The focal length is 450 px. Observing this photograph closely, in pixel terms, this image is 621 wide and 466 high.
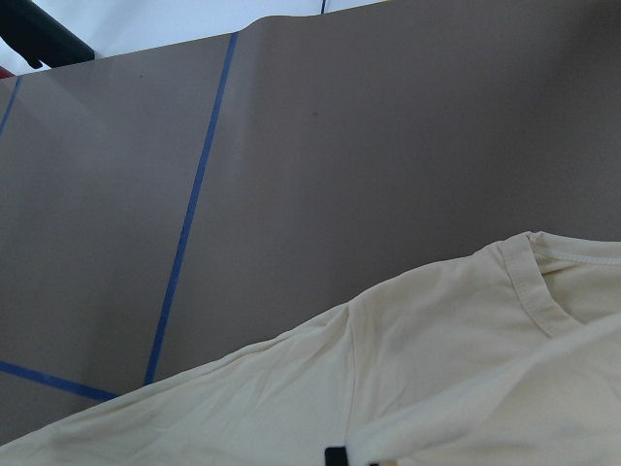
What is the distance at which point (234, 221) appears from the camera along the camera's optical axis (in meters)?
0.420

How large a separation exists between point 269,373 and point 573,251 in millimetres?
237

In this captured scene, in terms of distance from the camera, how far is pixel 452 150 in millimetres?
351

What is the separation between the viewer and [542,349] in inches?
10.86

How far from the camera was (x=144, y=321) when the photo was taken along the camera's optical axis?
42.8cm

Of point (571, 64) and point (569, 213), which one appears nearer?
point (569, 213)

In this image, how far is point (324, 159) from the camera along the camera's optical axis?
0.399 m

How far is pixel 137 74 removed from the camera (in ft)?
1.827

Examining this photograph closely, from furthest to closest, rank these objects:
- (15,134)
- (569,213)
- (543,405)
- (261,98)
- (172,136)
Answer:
(15,134)
(172,136)
(261,98)
(569,213)
(543,405)

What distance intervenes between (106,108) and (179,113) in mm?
128

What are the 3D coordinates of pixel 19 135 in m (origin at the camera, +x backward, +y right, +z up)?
(-0.628, -0.410, 0.135)

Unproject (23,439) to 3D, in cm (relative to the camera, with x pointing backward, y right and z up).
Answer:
(-43.7, -28.2, -20.4)

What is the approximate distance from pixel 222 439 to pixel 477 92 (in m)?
0.342

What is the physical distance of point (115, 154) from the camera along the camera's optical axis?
0.524 metres

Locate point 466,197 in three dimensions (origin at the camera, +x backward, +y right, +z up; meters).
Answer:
(-0.335, 0.115, 0.025)

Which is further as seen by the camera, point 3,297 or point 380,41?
point 3,297

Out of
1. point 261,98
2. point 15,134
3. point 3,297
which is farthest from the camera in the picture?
point 15,134

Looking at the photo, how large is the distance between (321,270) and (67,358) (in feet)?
0.941

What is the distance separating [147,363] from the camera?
411 millimetres

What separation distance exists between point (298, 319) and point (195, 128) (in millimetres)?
246

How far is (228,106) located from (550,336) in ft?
1.188

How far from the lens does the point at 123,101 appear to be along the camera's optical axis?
55.0 cm

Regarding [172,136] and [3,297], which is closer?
[172,136]
